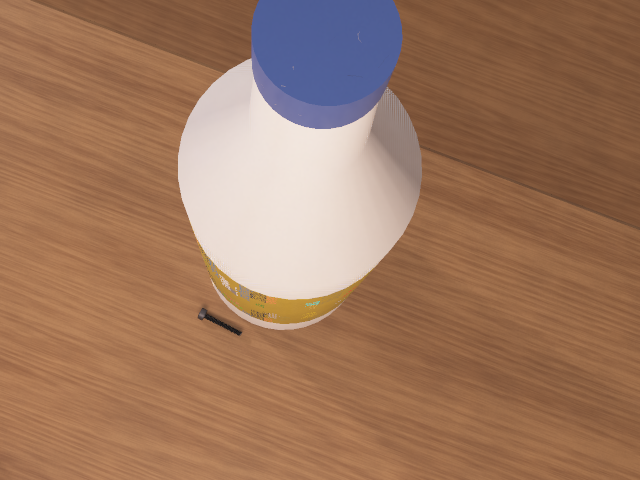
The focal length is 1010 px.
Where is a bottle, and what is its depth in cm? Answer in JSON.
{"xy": [302, 161], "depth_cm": 24.2}
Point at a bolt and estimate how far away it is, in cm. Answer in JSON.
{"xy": [218, 322], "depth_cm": 48.5}
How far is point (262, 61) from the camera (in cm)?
19.8
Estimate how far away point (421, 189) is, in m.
0.506
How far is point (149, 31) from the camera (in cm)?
146.7
